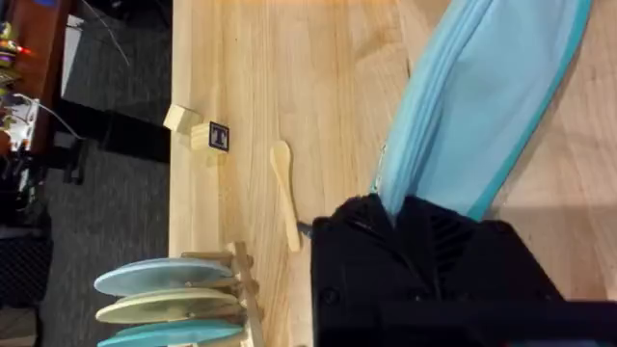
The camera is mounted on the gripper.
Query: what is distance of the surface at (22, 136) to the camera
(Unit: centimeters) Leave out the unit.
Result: 101
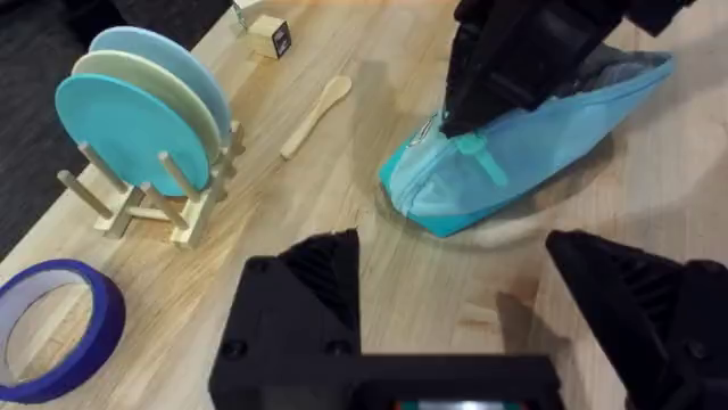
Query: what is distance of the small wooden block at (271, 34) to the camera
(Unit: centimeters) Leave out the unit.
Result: 42
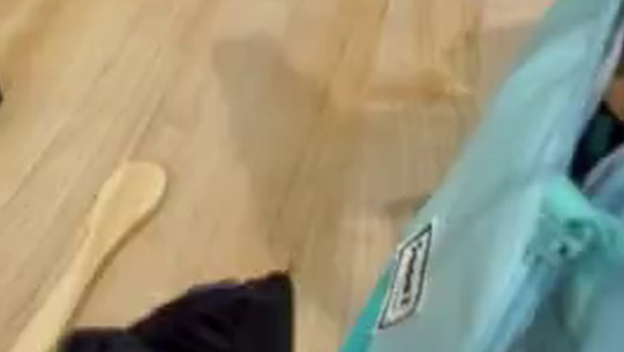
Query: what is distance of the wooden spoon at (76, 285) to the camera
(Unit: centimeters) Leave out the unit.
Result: 30
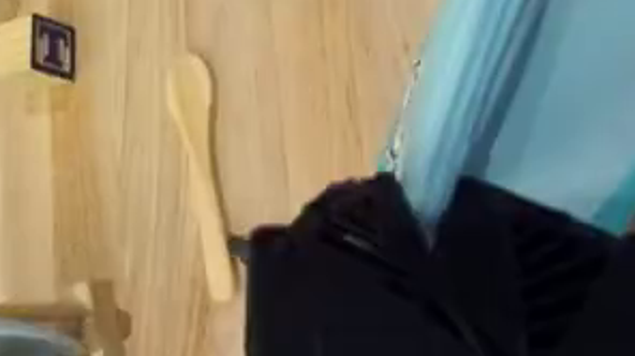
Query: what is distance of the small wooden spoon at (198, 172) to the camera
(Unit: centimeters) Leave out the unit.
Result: 34
